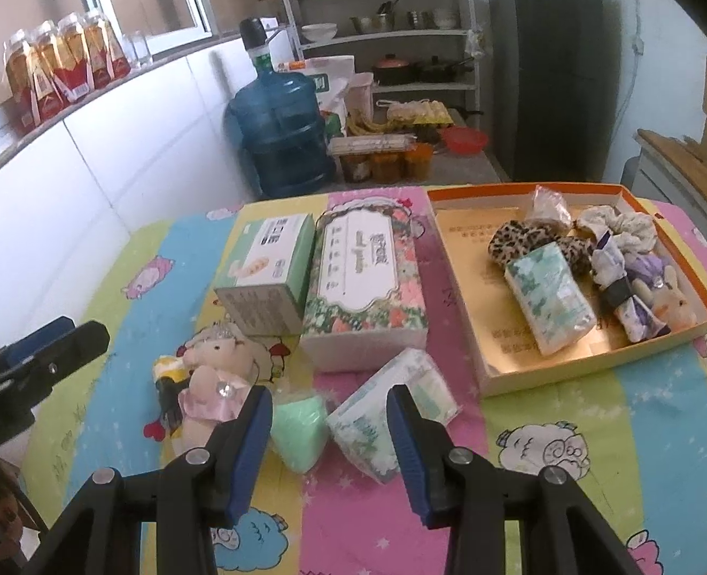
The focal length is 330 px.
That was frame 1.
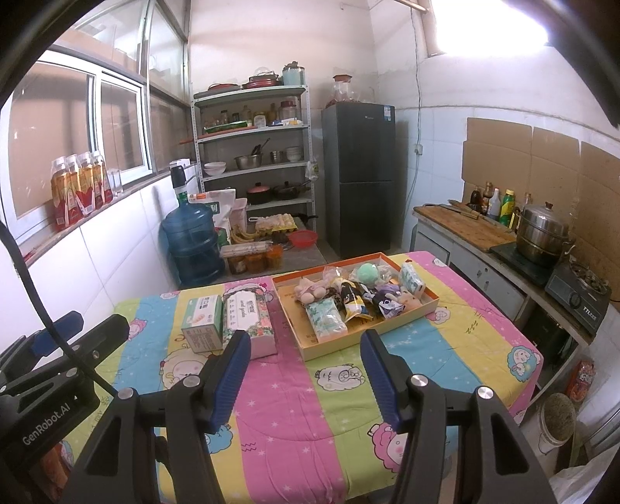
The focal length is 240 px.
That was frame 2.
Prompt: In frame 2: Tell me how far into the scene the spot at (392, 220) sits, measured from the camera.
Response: 2.244 m

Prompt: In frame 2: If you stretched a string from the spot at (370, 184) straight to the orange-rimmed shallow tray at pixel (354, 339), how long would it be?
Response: 1.899 m

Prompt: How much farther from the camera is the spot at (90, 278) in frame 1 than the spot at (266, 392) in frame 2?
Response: 0.069 m

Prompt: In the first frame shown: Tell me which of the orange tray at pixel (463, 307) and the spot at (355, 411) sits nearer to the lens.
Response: the spot at (355, 411)

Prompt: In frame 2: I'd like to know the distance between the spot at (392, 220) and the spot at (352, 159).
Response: 0.757 m

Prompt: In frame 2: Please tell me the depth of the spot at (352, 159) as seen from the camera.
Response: 1.842 m

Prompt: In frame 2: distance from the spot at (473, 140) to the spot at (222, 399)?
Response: 1.835 m

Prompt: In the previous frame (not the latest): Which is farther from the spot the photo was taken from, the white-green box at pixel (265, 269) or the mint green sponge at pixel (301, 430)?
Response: the white-green box

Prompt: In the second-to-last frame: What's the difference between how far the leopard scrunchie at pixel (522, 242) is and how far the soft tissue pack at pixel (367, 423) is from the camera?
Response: 0.102 m

